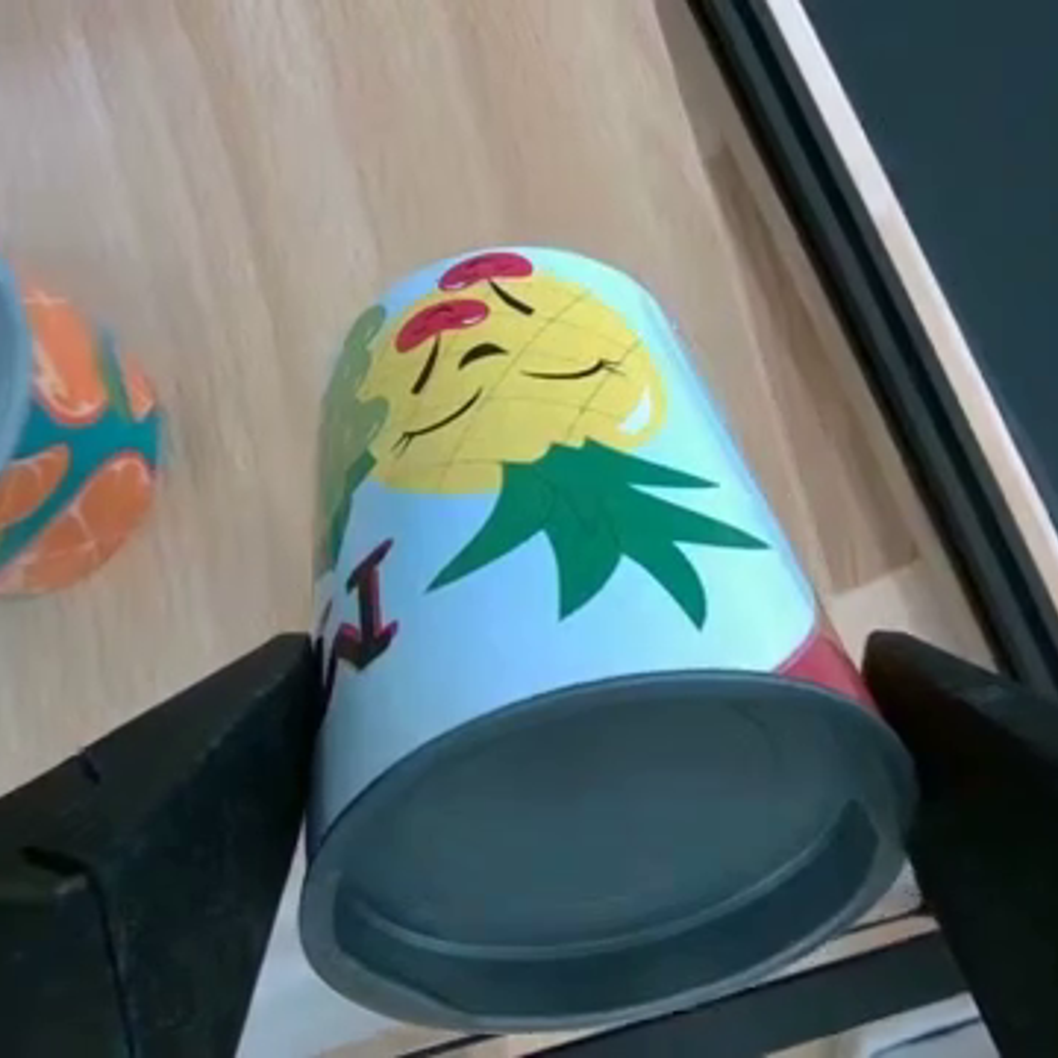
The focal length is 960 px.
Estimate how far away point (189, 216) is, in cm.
20.9
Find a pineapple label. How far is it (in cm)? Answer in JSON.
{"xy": [553, 553], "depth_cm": 8.9}
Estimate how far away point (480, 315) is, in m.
0.119
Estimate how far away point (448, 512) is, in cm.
9.7
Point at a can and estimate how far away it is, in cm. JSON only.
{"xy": [612, 792], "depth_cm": 10.1}
